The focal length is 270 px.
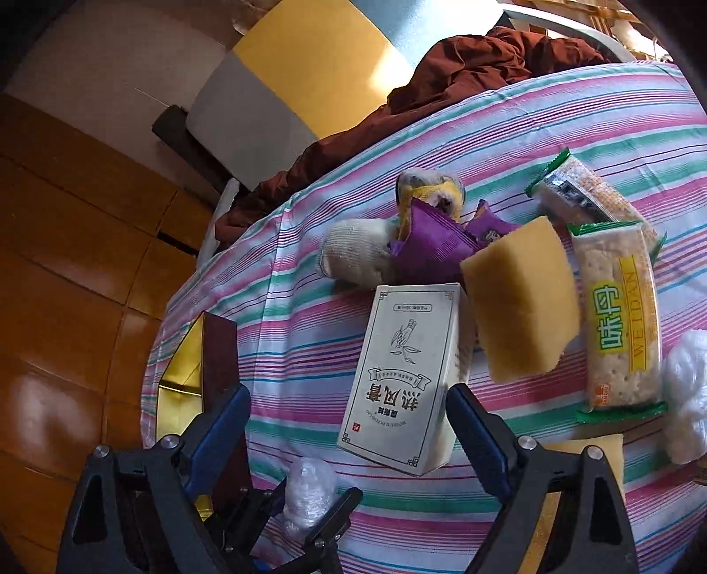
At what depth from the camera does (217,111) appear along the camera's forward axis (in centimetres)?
68.8

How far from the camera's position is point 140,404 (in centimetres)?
79.8

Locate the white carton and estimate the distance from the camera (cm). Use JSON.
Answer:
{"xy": [405, 371], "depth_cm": 12.8}

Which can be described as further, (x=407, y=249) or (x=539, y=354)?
(x=407, y=249)

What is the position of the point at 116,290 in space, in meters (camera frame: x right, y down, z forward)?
(-0.979, -0.077, 0.839)

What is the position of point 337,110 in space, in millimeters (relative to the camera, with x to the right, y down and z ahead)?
(-31, -611, 673)

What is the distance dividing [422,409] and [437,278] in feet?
0.266

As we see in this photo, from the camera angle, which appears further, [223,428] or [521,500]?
[223,428]

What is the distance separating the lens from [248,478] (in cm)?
23.6

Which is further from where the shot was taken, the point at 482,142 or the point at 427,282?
the point at 482,142

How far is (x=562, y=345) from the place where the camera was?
99mm

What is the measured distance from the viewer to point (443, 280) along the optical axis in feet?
0.518

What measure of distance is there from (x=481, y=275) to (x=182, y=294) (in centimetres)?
80.9

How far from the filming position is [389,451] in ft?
0.379

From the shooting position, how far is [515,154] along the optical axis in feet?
0.585

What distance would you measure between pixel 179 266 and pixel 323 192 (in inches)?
44.06

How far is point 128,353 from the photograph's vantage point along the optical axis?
82.8cm

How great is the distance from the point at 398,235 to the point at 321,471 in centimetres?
17.8
